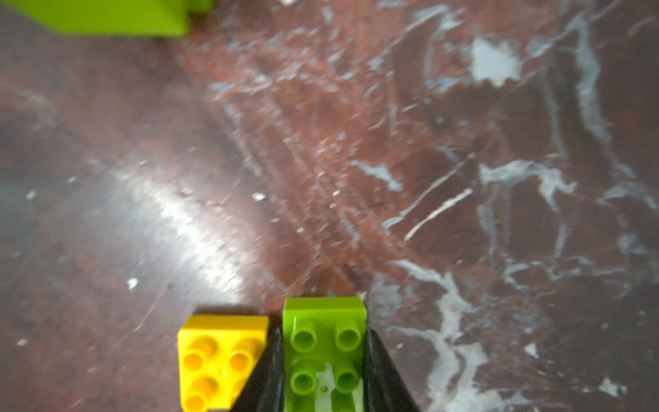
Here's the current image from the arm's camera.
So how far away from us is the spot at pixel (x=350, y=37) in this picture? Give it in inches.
3.2 in
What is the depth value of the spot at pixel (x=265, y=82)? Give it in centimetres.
8.2 cm
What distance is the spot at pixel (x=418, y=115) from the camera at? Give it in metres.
0.088 m
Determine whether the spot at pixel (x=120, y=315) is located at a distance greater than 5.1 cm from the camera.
yes
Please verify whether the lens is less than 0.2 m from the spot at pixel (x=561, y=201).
yes
